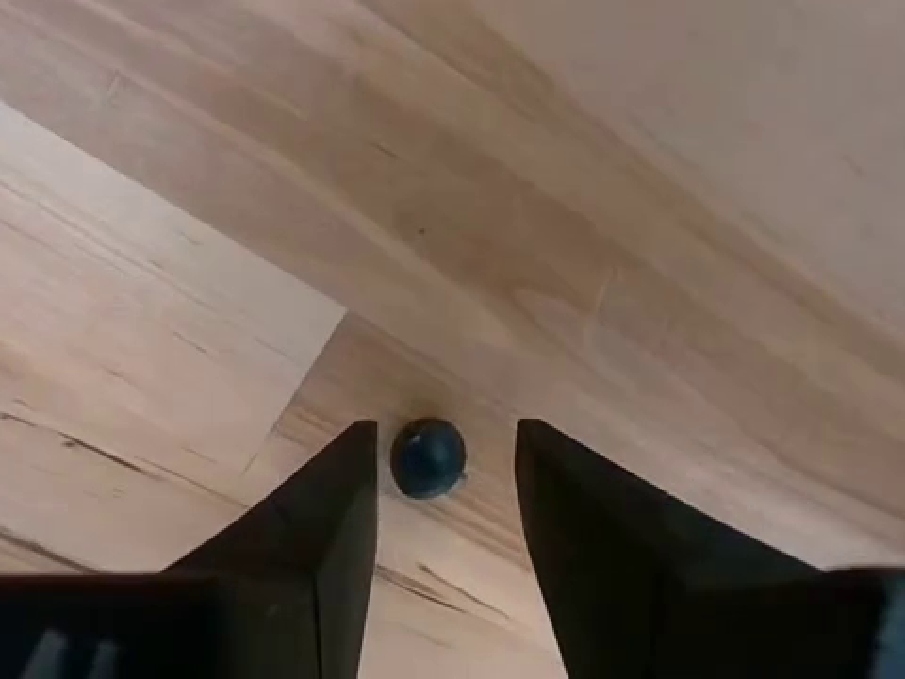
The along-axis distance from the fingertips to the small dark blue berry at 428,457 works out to 0.7 centimeters.
